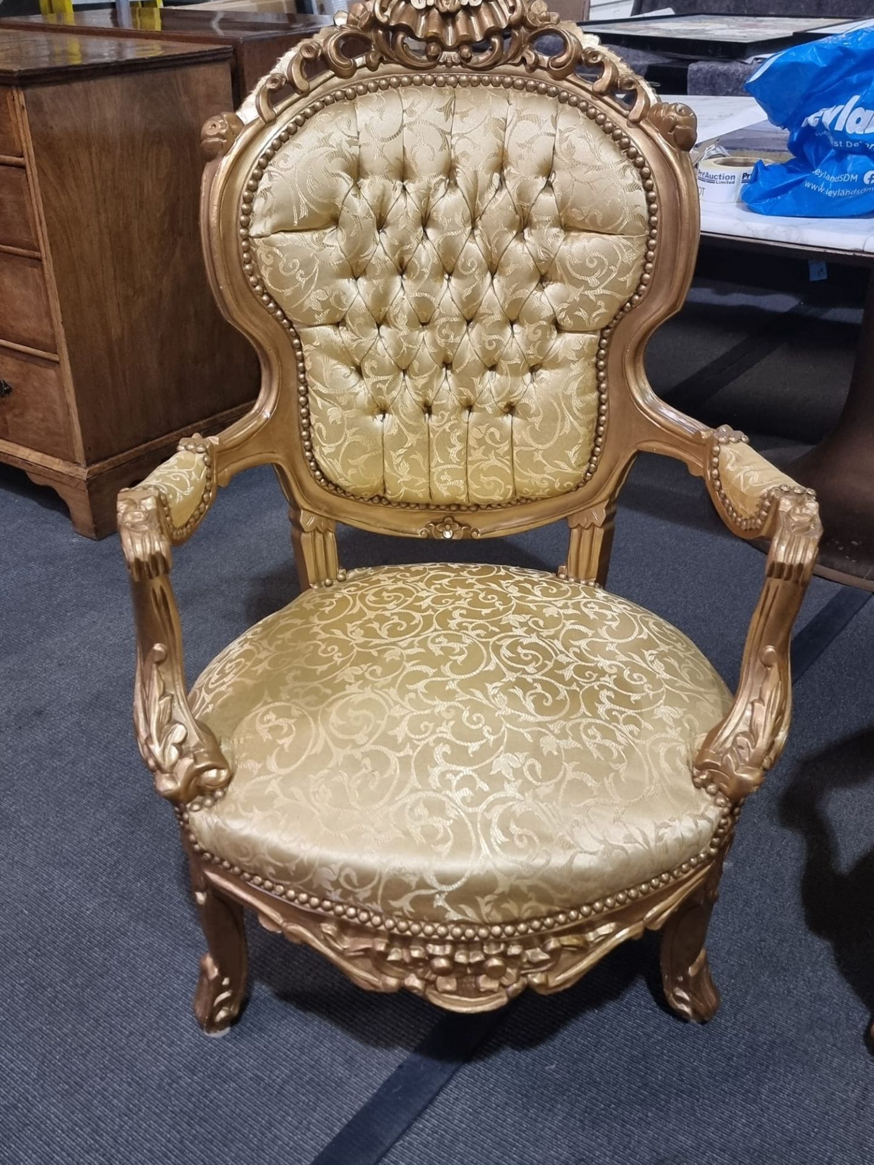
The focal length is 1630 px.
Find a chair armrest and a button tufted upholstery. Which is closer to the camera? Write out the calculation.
Chair armrest: pixel (772, 616), depth ≈ 164.2 cm
Button tufted upholstery: pixel (449, 284), depth ≈ 194.2 cm
Depths: 164.2 < 194.2
Answer: chair armrest
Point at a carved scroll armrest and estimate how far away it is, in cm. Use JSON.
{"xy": [161, 627], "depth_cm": 165.6}
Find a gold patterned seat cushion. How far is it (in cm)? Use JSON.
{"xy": [459, 746], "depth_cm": 166.1}
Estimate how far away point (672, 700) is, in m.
1.74
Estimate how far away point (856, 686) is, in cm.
252.2
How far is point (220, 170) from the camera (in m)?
1.83
